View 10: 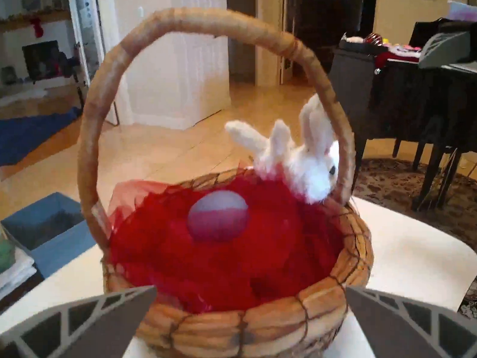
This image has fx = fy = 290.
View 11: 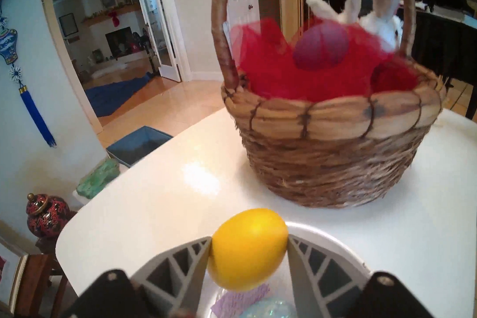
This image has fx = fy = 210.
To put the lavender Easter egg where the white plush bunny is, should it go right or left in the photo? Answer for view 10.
right
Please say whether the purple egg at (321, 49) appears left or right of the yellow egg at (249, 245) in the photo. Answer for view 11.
right
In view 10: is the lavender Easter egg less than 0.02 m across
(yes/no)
no
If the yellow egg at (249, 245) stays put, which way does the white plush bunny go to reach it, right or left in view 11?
left
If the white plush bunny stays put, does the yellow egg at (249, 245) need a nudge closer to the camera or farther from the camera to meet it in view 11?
farther
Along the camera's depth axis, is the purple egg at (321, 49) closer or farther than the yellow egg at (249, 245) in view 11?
farther
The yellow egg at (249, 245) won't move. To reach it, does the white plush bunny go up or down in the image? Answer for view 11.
down
